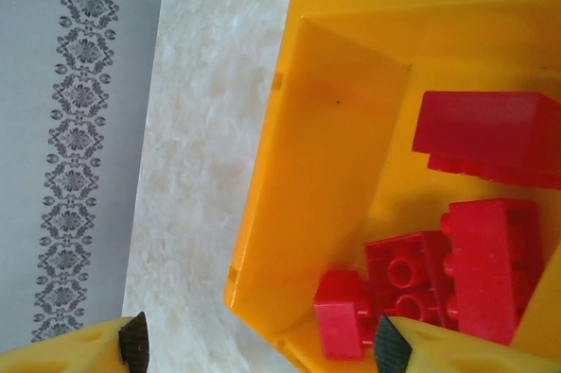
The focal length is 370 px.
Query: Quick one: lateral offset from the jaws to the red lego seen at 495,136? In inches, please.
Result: right: 2.5in
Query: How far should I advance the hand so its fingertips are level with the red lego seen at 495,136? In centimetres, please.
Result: 2.9cm
